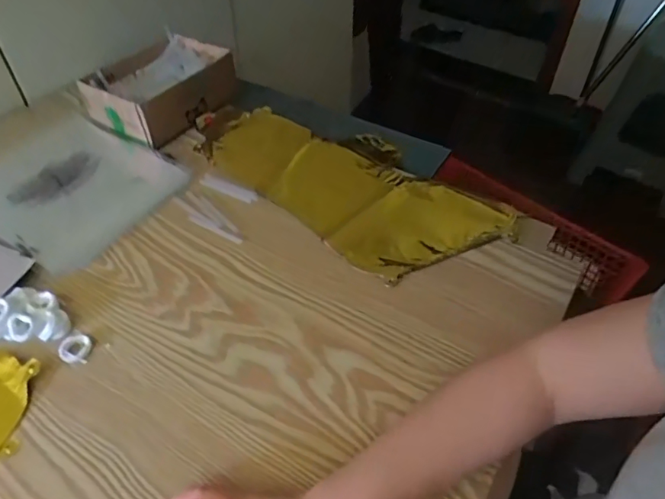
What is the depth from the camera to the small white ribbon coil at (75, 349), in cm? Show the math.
Opposite edges: (58, 347), (92, 347)
Real size across the view ≈ 3.2 cm
Size in pixels = 92 - 58 = 34 px
Focal length ≈ 500 px
Distance from the camera = focal length × real size / size in pixels = 500 × 3.2 / 34 = 47.1 cm
